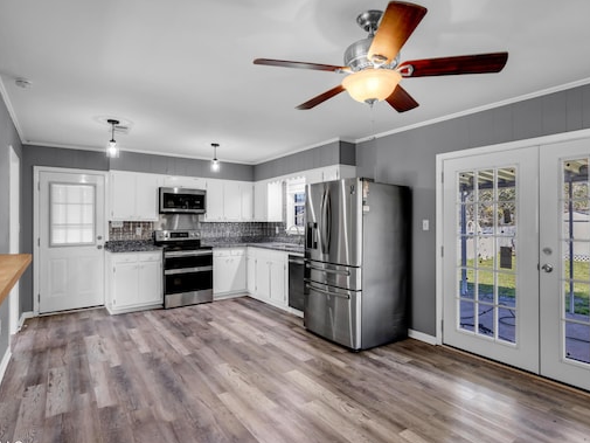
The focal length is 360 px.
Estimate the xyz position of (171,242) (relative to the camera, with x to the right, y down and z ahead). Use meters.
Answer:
(-2.03, 0.34, 5.91)

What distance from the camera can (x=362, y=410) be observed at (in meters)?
2.56

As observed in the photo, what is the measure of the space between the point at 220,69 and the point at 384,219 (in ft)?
7.39

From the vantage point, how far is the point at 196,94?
3.15m

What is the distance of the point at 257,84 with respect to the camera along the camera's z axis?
294cm

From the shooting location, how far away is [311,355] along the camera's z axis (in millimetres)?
3573

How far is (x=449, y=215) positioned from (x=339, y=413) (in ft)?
7.48

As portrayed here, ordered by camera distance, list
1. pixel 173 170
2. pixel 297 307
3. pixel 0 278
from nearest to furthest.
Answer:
1. pixel 0 278
2. pixel 297 307
3. pixel 173 170

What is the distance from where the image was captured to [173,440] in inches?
87.9

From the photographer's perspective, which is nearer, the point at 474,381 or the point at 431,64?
the point at 431,64

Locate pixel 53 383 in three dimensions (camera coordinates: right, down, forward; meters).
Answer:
(-1.98, 1.33, 2.95)

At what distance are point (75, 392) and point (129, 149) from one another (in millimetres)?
3751

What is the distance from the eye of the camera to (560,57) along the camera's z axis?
247cm

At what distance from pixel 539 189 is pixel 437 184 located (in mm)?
957

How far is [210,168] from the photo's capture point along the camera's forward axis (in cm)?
629

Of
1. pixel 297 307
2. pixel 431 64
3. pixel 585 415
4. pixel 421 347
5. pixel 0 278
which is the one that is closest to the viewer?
pixel 0 278

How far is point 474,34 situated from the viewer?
2174 millimetres

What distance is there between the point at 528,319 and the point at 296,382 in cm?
211

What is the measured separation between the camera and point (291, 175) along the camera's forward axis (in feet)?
18.7

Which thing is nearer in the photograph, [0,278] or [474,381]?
[0,278]

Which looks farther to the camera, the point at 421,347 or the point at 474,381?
the point at 421,347

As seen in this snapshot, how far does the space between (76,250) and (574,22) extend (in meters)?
5.96

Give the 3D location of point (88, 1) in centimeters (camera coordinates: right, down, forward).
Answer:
(-108, -114, 187)
